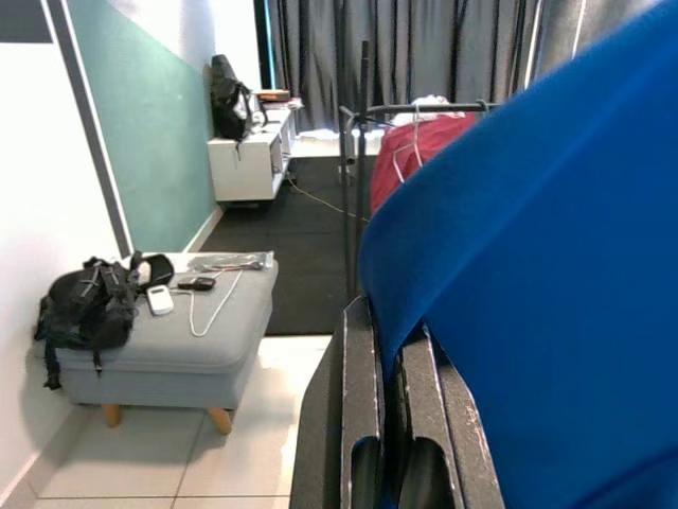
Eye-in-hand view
> The surface at (464,453) or the surface at (190,332), farther from camera? Answer in a sentence.
Of the surface at (464,453) and the surface at (190,332), the one with the larger depth is the surface at (190,332).
> is the surface at (37,352) nearer to camera compared to the surface at (345,433)
Return a boolean.
False
> Is the surface at (235,446) less than 2000 millimeters away from where the picture was taken? Return a boolean.
True
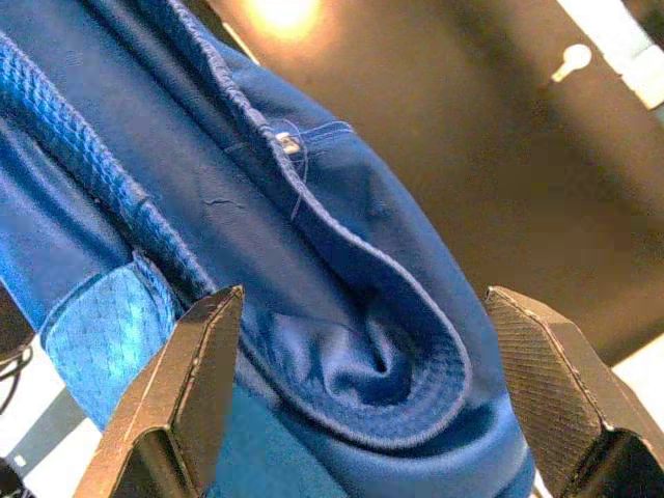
> is the surface at (217,294) nearer to camera compared to the surface at (180,475)
Return a boolean.
False
> Is the surface at (111,459) less than 100 millimeters away from where the picture was taken? Return a boolean.
True
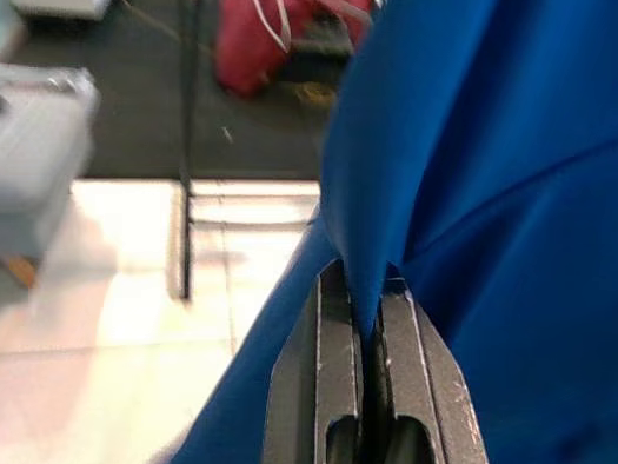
> is the surface at (37,193) nearer to camera compared to the surface at (128,325)
Return a boolean.
True
> Is the surface at (316,400) less than 150 millimeters away from where the picture was taken? Return a boolean.
True
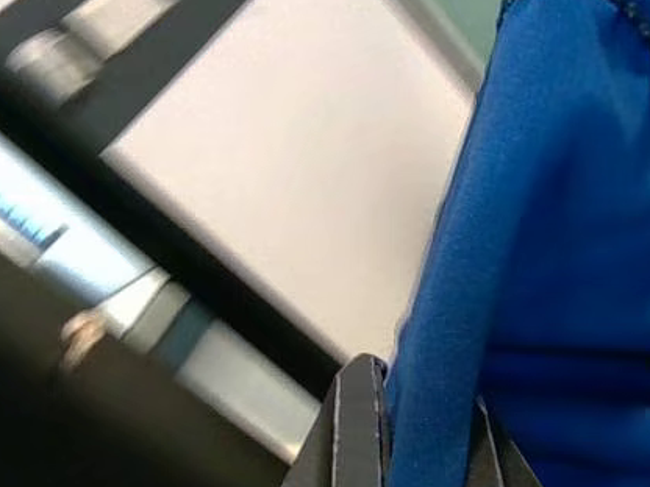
> is the surface at (416,478) nearer to camera compared to the surface at (530,348)
Return a boolean.
True
> Is the surface at (471,372) less than 44 millimeters away from where the picture was taken? Return a boolean.
False
